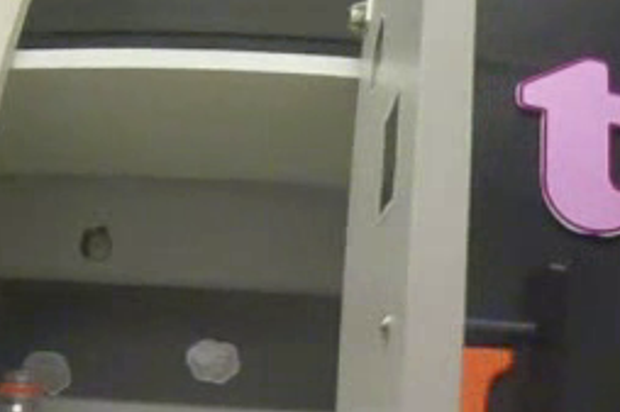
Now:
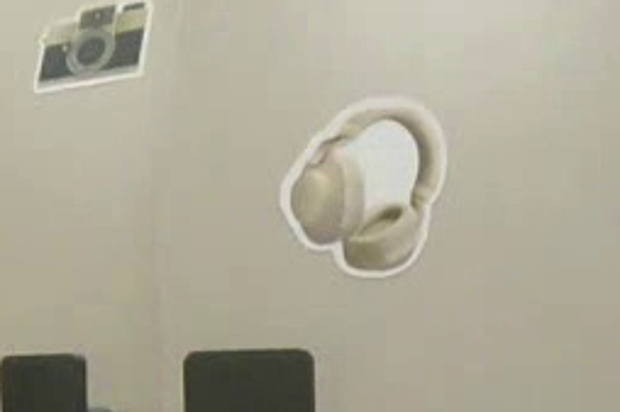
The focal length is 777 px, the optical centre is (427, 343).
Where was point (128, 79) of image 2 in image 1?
out of view
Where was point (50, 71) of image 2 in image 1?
out of view
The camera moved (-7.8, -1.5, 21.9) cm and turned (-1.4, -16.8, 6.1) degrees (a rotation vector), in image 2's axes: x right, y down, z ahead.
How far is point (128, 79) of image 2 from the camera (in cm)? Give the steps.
Match in image 1: out of view, so can't triangulate
Depth ~ 26.6 cm
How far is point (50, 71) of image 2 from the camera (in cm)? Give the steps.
Match in image 1: out of view, so can't triangulate
Depth ~ 27.2 cm
